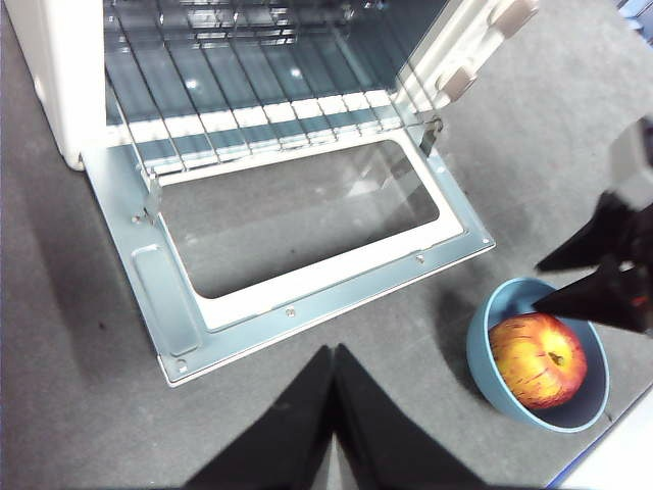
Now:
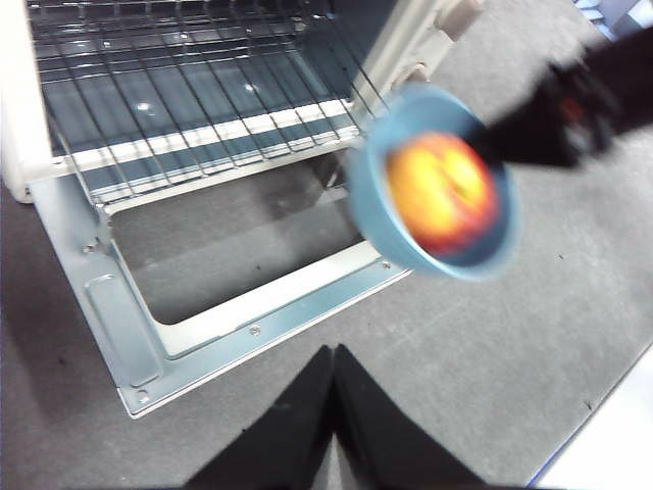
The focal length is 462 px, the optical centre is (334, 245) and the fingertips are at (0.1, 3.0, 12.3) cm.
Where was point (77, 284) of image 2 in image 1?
[124, 251]
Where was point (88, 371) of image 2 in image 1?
[127, 337]
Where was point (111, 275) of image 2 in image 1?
[156, 245]
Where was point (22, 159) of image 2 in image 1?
[76, 127]
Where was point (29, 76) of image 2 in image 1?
[95, 44]
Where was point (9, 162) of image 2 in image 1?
[65, 129]
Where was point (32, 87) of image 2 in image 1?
[96, 55]
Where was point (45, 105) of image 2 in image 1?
[105, 75]
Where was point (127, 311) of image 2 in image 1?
[170, 282]
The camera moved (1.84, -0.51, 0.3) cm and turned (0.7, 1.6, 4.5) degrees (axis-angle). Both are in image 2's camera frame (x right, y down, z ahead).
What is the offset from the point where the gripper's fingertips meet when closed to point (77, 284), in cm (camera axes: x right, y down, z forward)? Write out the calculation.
Same point in image 1: (124, 251)
Lens distortion: small
Without the rotation = (124, 251) rotated by (-0.7, -1.6, -4.5) degrees = (110, 274)
Shift in x = 110 − 77 = 33 px
Pixels from centre = 110 − 334 = -224 px
Depth = (focal length × move right − pixels from centre × move ahead) / shift = (462 × 1.84 − (-224) × 0.3) / 33 = (850.08 − (-67.2)) / 33 = 917.28 / 33 = 27.8 cm
Right of the camera ≈ -15.3 cm
Down from the camera ≈ 2.3 cm
From the fingertips = (right, down, depth) − fingertips = (-15.3, 2.3, 27.8) − (0.1, 3.0, 12.3) = (-15.4, -0.7, 15.5) cm
Would the fingertips close on that exact spot? no
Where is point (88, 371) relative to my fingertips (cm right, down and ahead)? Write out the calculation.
Same point in image 1: (127, 337)
Lens distortion: small
Without the rotation = (127, 337) rotated by (-0.7, -1.6, -4.5) degrees = (119, 361)
Shift in x = 119 − 88 = 31 px
Pixels from centre = 119 − 334 = -215 px
Depth = (focal length × move right − pixels from centre × move ahead) / shift = (462 × 1.84 − (-215) × 0.3) / 31 = (850.08 − (-64.5)) / 31 = 914.58 / 31 = 29.5 cm
Right of the camera ≈ -15.6 cm
Down from the camera ≈ 7.9 cm
From the fingertips = (right, down, depth) − fingertips = (-15.6, 7.9, 29.5) − (0.1, 3.0, 12.3) = (-15.7, 4.9, 17.2) cm
Would the fingertips close on that exact spot? no
